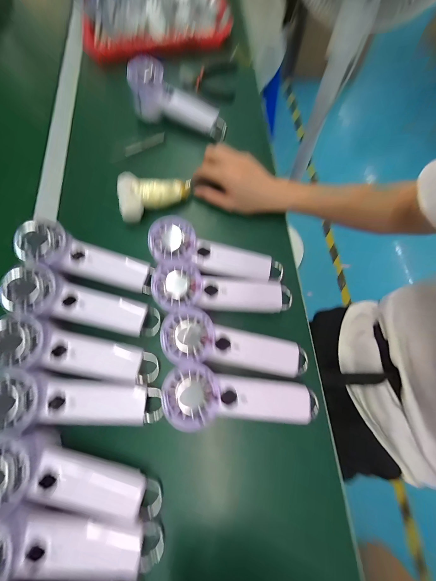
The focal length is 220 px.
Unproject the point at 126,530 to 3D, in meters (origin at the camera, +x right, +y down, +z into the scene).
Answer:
(-0.099, 0.260, 0.235)

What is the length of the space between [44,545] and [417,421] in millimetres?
474

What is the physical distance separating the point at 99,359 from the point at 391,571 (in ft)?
3.254

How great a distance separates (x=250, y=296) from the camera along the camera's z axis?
0.300 metres

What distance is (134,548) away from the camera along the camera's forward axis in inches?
9.15

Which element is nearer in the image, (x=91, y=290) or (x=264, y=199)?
(x=91, y=290)

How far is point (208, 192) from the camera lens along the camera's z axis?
36.1 cm

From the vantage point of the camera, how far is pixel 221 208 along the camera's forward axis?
1.216 feet

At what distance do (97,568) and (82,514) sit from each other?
52 millimetres

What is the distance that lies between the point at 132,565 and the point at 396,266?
1.300m

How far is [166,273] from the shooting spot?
27.9cm

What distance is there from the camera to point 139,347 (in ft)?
0.973

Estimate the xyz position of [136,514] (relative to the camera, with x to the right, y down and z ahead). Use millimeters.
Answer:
(-90, 247, 240)

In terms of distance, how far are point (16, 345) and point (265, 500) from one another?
38.9 cm

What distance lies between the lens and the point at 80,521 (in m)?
0.231

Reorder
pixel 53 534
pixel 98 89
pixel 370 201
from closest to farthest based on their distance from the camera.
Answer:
pixel 53 534 < pixel 370 201 < pixel 98 89

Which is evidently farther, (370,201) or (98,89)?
(98,89)

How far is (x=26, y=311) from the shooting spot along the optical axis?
268 millimetres

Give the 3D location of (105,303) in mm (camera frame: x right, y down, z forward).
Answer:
(-157, 18, 301)

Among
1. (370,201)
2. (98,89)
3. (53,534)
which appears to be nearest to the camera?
(53,534)

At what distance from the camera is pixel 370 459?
1.119 feet

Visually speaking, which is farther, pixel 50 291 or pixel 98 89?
pixel 98 89

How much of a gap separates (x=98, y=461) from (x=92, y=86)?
67.7cm
